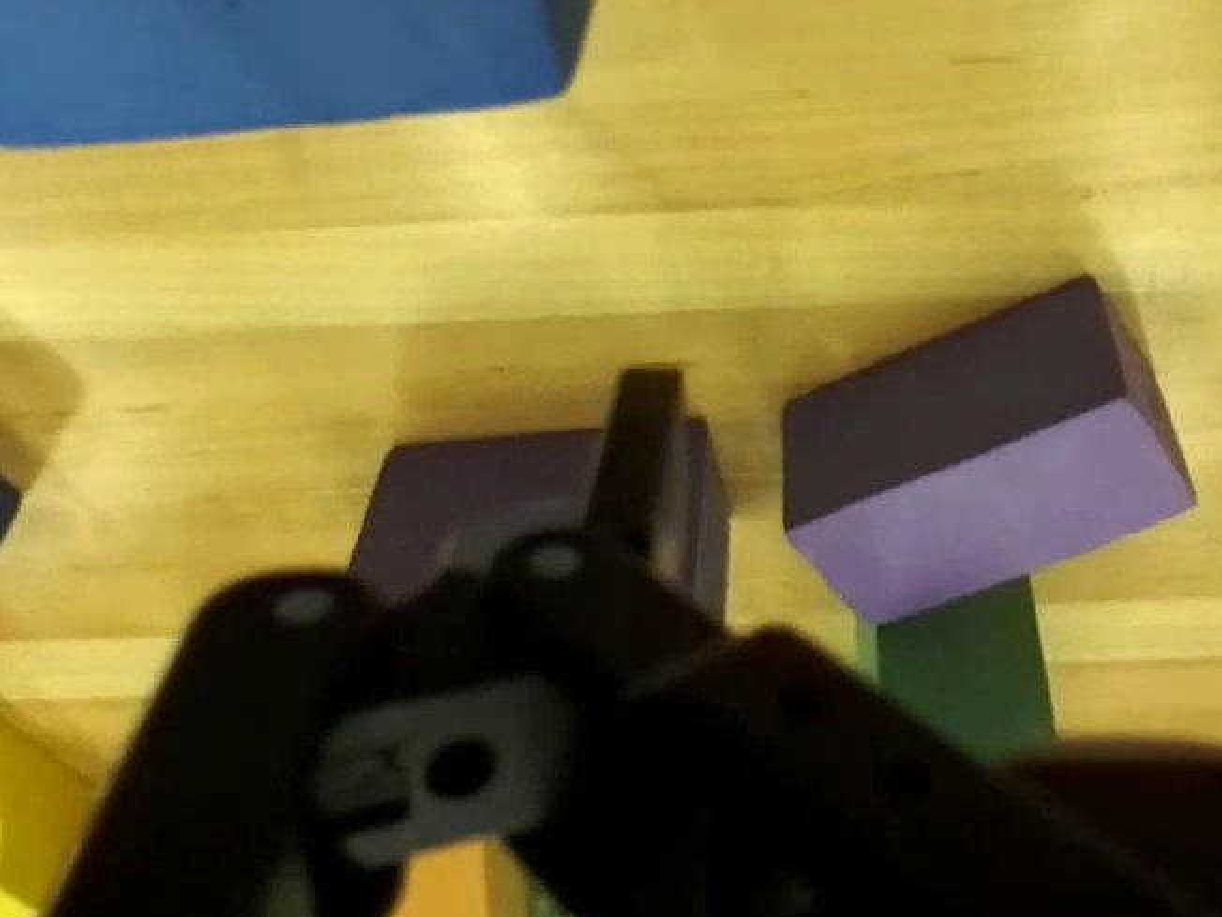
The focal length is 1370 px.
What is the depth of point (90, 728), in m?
0.40
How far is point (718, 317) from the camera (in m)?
0.29
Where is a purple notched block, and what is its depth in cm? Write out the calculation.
Location: (981, 458)
Opposite edges: (923, 345), (1020, 575)
Span in pixels = √((1020 - 923)² + (575 - 345)²) = 250 px
Actual span ≈ 5.2 cm
Depth = focal length × actual span / span in pixels = 1370 × 5.2 / 250 = 28.5 cm
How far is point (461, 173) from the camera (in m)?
0.27
